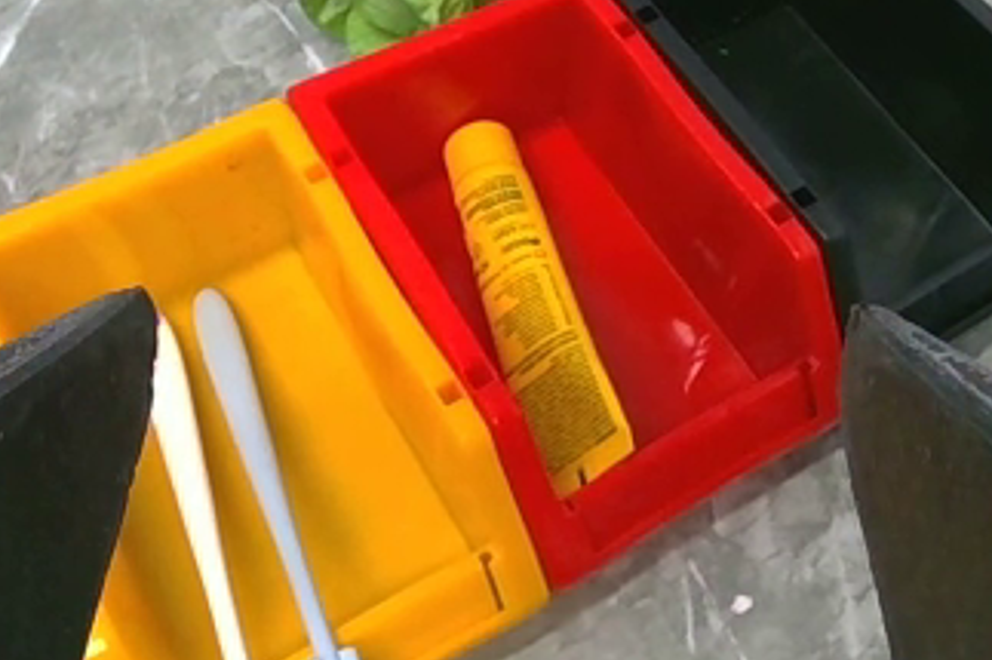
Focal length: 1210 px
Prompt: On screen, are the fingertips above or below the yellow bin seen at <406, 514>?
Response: above

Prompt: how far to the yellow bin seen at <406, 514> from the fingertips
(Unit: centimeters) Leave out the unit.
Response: 27.0

